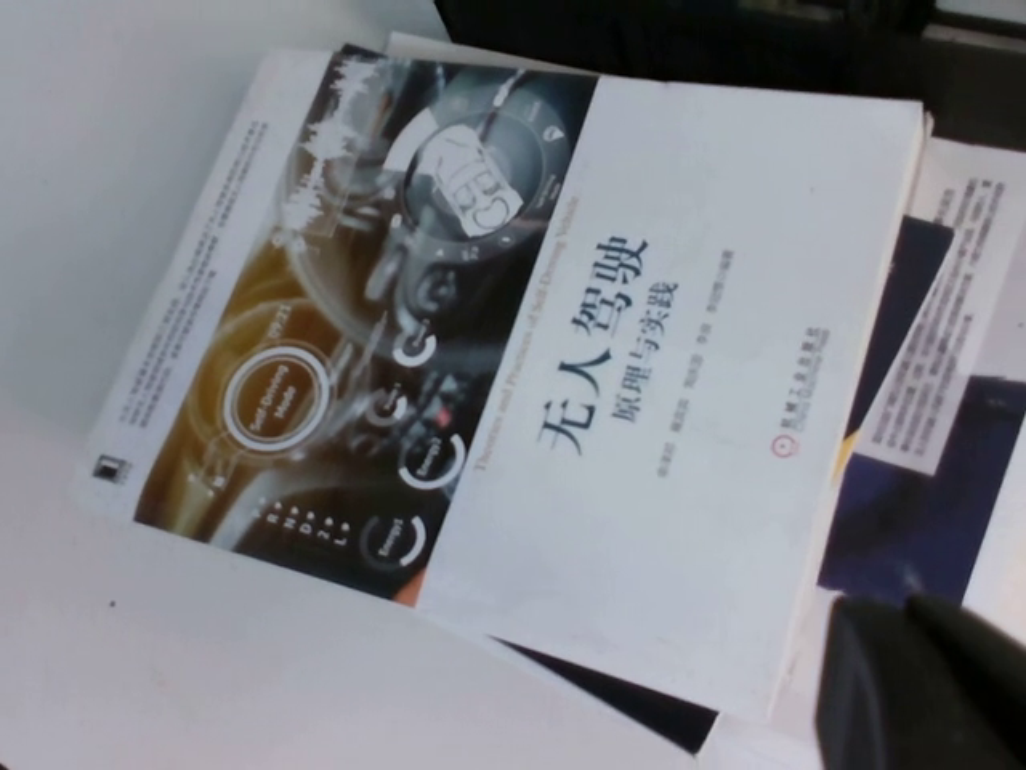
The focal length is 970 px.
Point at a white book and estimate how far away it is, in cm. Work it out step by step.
Position in the image: (550, 313)
Opposite edges: (421, 610), (583, 76)
Span in pixels = sqrt((583 - 421)^2 + (610 - 76)^2) = 558 px
Physical span: about 19.2 cm
Depth = focal length * physical span / span in pixels = 970 * 19.2 / 558 = 33.4 cm
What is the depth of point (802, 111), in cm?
31.4
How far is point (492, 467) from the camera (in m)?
0.303
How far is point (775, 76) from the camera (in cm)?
34.9
